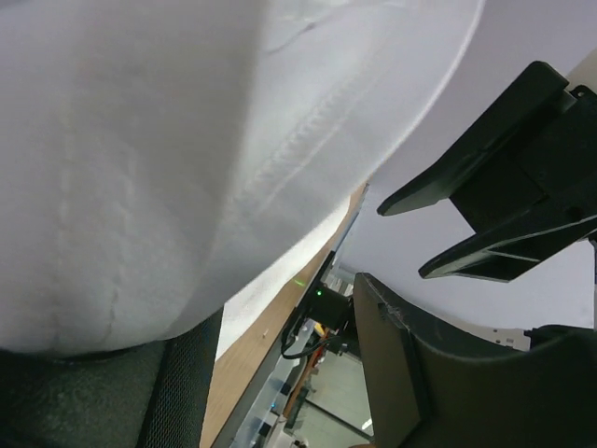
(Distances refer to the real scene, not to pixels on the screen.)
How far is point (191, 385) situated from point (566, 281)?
82.2 centimetres

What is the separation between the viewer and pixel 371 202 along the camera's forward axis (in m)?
0.86

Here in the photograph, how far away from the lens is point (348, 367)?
4.01 meters

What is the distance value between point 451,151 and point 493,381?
0.628ft

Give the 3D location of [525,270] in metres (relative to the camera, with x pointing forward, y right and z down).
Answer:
(0.225, 0.141, 0.027)

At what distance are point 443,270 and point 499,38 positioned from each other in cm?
52.0

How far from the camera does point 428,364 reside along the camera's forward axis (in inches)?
2.62

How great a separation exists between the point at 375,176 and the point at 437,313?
387 mm

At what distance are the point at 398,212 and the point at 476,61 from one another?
0.49 meters

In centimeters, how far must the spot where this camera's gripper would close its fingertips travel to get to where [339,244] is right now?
60.6

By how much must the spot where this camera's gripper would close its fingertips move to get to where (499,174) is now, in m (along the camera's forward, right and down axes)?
(0.086, 0.133, -0.052)

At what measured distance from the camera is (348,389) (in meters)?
3.81

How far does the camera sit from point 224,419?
43.3 cm

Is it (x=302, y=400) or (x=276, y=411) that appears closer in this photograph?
(x=276, y=411)

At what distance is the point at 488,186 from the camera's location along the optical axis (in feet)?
0.79

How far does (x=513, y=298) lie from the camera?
78.3 centimetres

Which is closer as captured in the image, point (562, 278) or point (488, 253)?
point (488, 253)

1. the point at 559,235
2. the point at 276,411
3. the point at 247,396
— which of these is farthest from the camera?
the point at 276,411

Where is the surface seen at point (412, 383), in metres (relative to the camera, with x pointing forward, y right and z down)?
(0.075, 0.023, 0.032)

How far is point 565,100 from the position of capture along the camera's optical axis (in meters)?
0.20

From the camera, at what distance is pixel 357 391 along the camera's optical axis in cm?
380.0

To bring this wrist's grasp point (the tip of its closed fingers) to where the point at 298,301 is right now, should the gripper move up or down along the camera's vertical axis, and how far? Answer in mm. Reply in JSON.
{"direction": "down", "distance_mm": 99}

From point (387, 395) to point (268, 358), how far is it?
46.9cm

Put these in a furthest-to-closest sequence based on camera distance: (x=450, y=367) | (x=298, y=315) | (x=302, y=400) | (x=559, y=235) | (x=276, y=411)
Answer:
(x=302, y=400)
(x=276, y=411)
(x=298, y=315)
(x=559, y=235)
(x=450, y=367)

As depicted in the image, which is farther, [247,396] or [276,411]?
[276,411]

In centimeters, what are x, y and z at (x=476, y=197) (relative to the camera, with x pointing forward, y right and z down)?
(24.9, 12.1, -2.0)

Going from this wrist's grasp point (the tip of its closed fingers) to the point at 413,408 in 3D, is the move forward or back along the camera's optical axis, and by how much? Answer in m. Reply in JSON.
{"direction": "back", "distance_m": 0.075}
